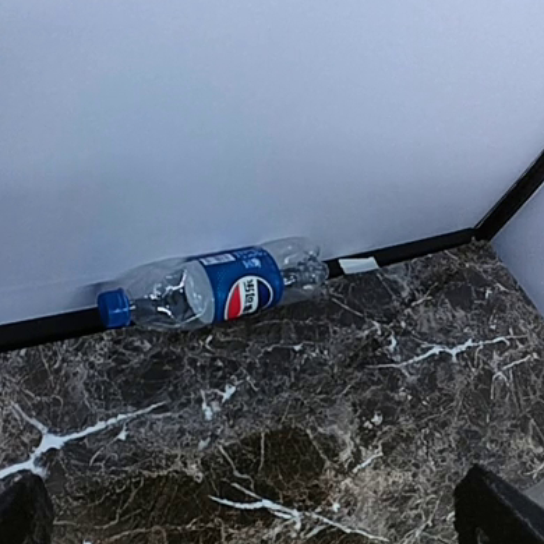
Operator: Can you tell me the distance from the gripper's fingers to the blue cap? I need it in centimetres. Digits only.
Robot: 30.8
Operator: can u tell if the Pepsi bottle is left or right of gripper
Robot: left
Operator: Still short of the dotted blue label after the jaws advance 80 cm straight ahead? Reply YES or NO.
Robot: NO
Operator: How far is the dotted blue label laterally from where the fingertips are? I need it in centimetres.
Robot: left: 0.3
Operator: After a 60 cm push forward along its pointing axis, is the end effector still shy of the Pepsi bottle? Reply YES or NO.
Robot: NO
